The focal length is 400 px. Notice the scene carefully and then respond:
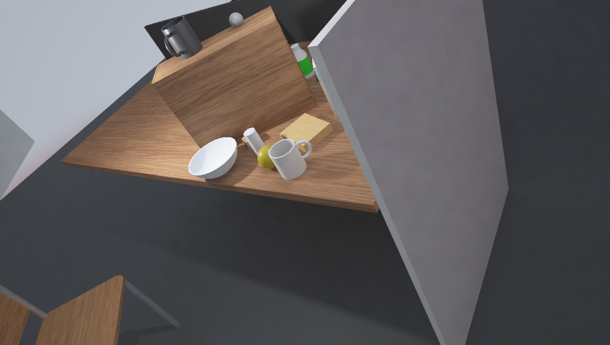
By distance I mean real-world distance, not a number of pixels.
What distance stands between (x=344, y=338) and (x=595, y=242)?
1039 mm

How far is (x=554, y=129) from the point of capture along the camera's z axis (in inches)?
77.71

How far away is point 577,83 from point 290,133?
180.9 cm

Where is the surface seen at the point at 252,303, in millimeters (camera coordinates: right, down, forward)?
(-258, 649, 1970)

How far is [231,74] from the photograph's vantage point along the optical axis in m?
1.195

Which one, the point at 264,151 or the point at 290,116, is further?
the point at 290,116

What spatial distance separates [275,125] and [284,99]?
97 mm

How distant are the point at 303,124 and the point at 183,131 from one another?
2.030ft

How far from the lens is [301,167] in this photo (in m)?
1.078

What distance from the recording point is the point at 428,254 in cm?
107.6

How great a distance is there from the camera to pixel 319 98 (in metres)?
1.344

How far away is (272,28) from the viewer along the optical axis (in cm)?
113.6

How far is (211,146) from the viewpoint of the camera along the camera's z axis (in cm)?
131.3

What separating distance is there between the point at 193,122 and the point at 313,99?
391mm

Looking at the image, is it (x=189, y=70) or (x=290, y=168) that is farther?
(x=189, y=70)

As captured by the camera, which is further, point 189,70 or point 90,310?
point 90,310

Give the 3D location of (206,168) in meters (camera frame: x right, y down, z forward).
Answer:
(-0.321, -0.013, 1.292)

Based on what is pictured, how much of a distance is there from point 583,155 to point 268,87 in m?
1.496

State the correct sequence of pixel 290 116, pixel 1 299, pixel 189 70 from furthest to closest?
pixel 1 299 → pixel 290 116 → pixel 189 70

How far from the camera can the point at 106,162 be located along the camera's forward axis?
1703mm

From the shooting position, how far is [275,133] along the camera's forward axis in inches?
51.05

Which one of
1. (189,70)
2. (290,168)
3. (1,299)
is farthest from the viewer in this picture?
(1,299)

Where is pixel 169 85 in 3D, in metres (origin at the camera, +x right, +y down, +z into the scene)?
(-0.402, -0.257, 1.182)
